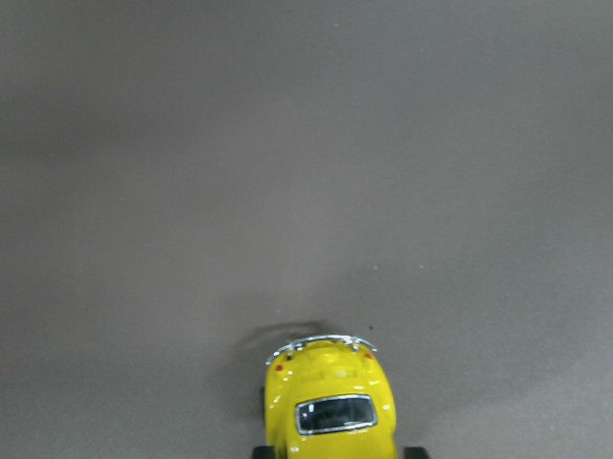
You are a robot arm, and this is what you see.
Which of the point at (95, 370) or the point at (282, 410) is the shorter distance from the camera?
point at (282, 410)
